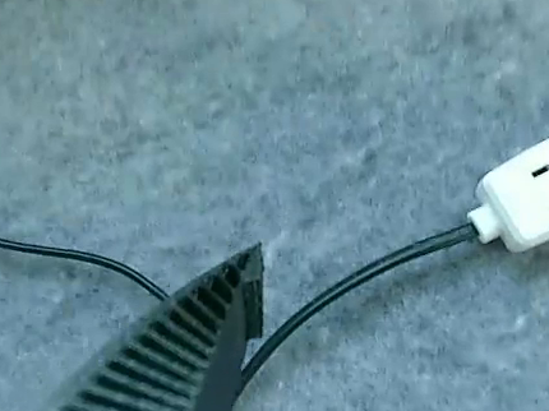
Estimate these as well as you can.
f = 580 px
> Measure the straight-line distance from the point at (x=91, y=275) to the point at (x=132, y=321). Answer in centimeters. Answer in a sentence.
The direct distance between the point at (x=91, y=275) and the point at (x=132, y=321) works out to 2.4 centimeters.
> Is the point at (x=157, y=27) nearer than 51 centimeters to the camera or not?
yes
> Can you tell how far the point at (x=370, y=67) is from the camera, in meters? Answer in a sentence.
The depth of the point at (x=370, y=67) is 0.221 meters.
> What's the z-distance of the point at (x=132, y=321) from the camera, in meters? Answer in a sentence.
The point at (x=132, y=321) has a depth from the camera of 0.219 meters.
